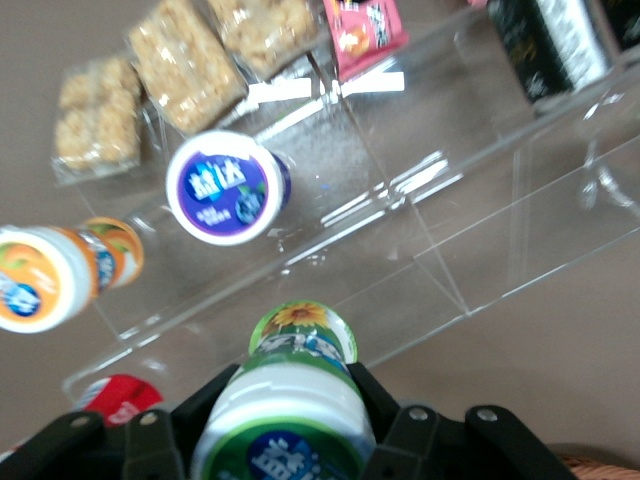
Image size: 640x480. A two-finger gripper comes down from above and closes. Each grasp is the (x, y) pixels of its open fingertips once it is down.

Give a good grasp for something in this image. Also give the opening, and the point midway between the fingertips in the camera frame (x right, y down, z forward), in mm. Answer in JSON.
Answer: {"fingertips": [[233, 119], [244, 254]], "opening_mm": 75, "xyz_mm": [-48, -29, 216]}

